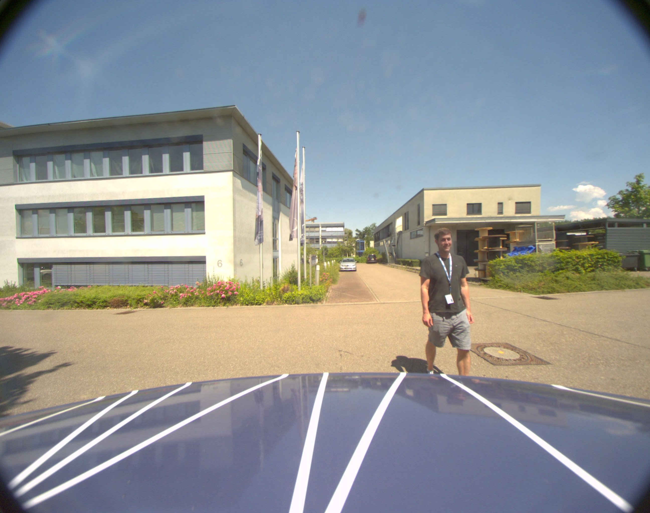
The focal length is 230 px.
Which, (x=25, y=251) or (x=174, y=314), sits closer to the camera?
(x=174, y=314)

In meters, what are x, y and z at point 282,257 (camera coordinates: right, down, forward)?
(-3.78, -0.17, 19.73)

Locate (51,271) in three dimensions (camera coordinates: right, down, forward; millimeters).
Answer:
(-19475, 866, 16157)

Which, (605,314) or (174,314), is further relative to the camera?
(174,314)

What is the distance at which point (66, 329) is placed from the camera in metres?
6.51

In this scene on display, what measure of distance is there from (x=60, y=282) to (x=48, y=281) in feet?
14.6

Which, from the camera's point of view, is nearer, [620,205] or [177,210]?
[177,210]

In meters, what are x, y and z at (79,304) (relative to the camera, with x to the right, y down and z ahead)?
(-9.43, 1.75, 8.72)

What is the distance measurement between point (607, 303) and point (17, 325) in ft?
60.7

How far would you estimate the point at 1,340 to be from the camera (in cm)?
570

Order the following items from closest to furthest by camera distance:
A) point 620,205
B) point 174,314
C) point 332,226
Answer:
1. point 174,314
2. point 620,205
3. point 332,226

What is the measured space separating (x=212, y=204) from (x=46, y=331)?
7598mm

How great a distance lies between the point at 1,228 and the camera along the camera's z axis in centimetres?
1383

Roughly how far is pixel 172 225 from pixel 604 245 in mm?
27219

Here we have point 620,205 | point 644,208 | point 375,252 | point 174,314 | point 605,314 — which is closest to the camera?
point 605,314

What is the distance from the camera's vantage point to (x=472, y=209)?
85.5ft

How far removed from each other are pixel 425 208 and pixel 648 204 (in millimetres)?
17108

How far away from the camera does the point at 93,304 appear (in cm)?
863

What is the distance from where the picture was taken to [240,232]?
12.7 metres

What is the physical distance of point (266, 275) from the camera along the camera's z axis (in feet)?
53.1

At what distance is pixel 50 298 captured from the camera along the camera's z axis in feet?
30.0

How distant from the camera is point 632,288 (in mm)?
8368

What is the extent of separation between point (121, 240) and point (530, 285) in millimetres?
19925
